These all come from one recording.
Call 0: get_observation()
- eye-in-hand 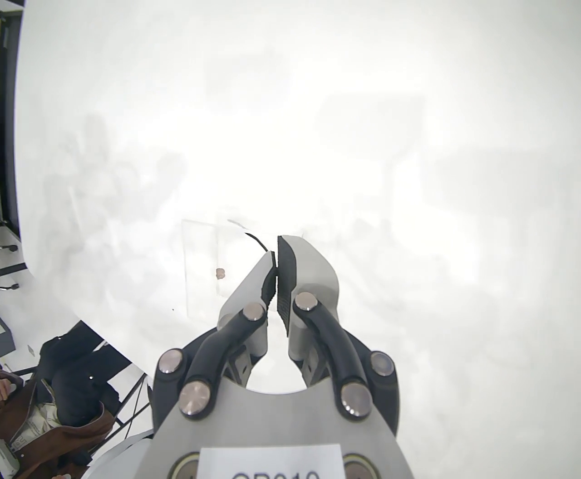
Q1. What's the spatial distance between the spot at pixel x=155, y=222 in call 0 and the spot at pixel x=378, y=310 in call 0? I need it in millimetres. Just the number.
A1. 245

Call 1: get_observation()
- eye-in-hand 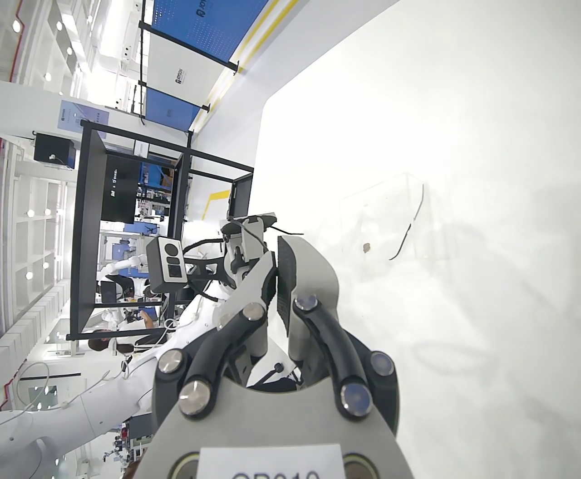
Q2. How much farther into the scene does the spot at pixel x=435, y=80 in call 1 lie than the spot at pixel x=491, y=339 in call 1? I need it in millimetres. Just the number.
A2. 58

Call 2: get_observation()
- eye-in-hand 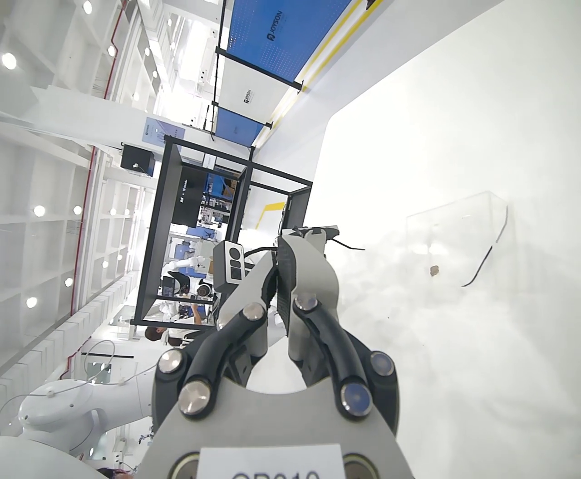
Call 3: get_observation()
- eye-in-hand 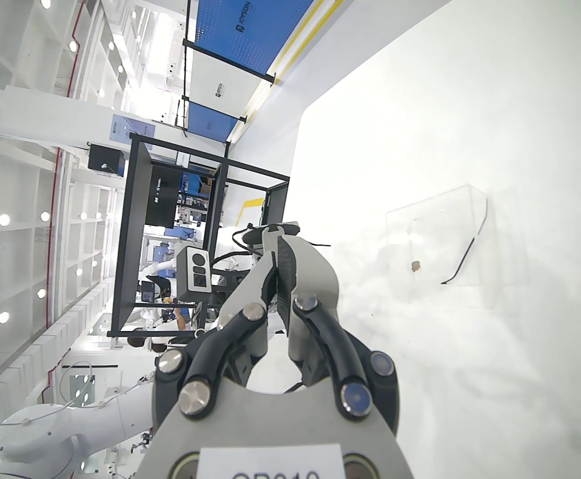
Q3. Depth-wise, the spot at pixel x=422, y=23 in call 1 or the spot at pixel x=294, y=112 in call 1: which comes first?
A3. spot at pixel x=422, y=23 in call 1

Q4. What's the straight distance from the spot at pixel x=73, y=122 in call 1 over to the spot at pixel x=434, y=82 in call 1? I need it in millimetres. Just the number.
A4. 3715

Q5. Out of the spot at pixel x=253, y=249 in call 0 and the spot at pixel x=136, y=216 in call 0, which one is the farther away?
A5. spot at pixel x=136, y=216 in call 0

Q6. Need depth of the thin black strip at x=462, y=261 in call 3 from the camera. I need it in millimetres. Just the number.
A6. 223

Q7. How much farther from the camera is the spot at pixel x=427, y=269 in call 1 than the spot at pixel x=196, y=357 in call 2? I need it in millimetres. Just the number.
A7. 169

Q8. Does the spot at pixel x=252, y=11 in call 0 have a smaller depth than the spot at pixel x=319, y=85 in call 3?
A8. yes

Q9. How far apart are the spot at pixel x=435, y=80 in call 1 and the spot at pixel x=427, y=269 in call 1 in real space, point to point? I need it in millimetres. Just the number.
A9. 223

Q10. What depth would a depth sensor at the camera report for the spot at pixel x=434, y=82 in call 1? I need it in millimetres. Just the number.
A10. 243

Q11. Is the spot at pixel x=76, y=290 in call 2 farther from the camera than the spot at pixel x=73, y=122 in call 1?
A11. yes

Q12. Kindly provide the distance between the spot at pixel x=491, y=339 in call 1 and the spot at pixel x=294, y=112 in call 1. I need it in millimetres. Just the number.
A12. 519

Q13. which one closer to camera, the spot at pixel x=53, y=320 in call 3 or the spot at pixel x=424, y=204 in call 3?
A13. spot at pixel x=424, y=204 in call 3

